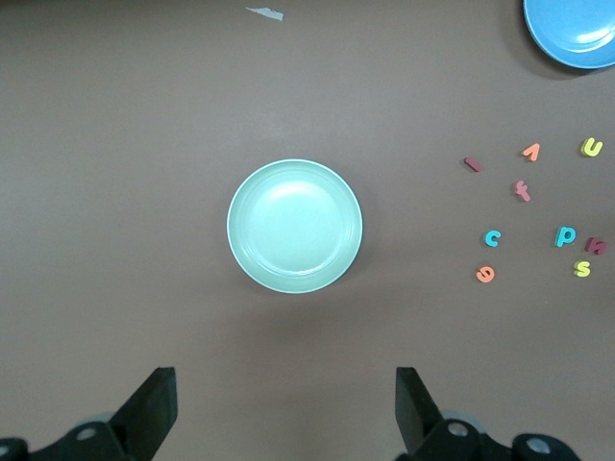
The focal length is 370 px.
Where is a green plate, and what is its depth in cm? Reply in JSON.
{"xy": [293, 223], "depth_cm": 55.9}
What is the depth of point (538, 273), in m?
0.579
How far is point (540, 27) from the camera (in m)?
0.526
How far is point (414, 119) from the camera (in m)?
0.548
